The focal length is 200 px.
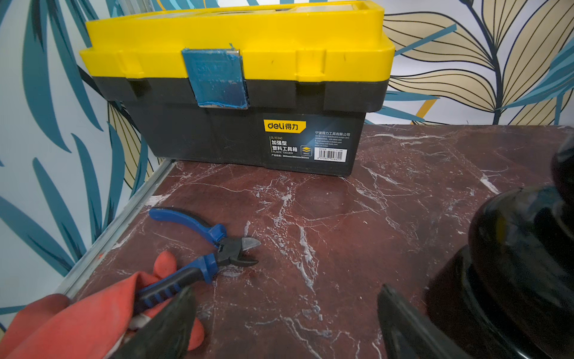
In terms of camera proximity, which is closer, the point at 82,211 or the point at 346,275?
the point at 346,275

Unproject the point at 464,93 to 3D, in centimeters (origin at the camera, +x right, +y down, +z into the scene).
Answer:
(34.2, -15.3, 38.5)

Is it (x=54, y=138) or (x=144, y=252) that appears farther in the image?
(x=54, y=138)

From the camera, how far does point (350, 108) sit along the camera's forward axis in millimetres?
214

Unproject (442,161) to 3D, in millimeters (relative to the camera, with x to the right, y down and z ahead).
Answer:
(242, -25, 311)

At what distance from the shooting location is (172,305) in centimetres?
7.9

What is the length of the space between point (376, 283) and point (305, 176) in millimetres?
157

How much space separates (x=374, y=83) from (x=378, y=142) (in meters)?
0.182

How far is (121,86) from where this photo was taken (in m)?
0.251

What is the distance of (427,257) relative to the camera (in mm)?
205

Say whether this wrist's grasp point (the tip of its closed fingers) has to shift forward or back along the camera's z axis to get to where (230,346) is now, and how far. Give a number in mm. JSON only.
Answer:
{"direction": "forward", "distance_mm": 65}

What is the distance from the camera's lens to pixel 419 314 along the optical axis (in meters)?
0.074

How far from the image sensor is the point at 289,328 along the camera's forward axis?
168 millimetres

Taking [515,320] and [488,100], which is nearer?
[515,320]

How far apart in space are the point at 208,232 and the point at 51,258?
20.8 centimetres

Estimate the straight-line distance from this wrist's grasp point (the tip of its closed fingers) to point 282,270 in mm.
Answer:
113

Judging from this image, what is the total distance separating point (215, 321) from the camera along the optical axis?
17.3cm

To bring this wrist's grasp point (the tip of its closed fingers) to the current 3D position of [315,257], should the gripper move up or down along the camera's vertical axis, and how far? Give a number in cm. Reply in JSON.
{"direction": "down", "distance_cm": 2.7}

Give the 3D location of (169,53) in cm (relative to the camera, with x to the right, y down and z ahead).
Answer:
(-12.5, -12.6, 21.4)

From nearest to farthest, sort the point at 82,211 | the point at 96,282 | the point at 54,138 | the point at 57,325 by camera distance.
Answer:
the point at 57,325 < the point at 96,282 < the point at 54,138 < the point at 82,211

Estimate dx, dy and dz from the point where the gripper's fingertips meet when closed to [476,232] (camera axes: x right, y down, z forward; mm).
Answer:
(114, -20, 26)

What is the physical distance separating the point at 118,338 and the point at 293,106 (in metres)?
0.238

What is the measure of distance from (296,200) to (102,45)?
288mm

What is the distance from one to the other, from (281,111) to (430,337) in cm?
22.1

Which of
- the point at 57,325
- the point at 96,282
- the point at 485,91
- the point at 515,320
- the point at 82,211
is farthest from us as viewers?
the point at 485,91

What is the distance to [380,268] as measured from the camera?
0.655ft

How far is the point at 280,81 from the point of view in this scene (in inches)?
8.18
